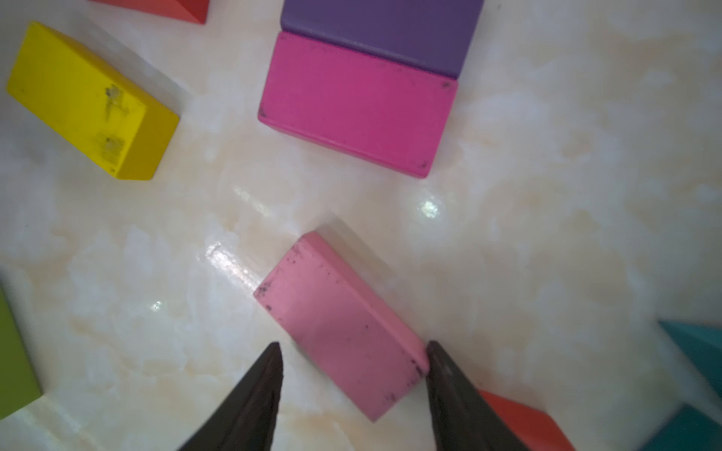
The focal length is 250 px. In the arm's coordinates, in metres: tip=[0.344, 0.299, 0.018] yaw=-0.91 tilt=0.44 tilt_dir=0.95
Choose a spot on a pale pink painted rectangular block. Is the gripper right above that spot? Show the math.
Pale pink painted rectangular block: at (335, 324)
Going straight down, the gripper lands at: (354, 360)
Error right in the image ≈ -0.004 m
Error up in the image ≈ 0.019 m
Image right, in the arm's axes = (cos(yaw), sin(yaw)) = (cos(-0.91), sin(-0.91)) = (0.614, -0.790)
Image up, in the arm's axes = (-sin(yaw), cos(yaw)) = (0.790, 0.614)
Move = error right × image right + error up × image up = -0.004 × (0.614, -0.790) + 0.019 × (0.790, 0.614) = (0.013, 0.015) m
New position = tip + move = (0.344, 0.299) + (0.013, 0.015) = (0.357, 0.314) m
Distance to move = √(0.013² + 0.015²) = 0.01985 m
Lined up (within 0.02 m)? 0.01985 < 0.02, so yes
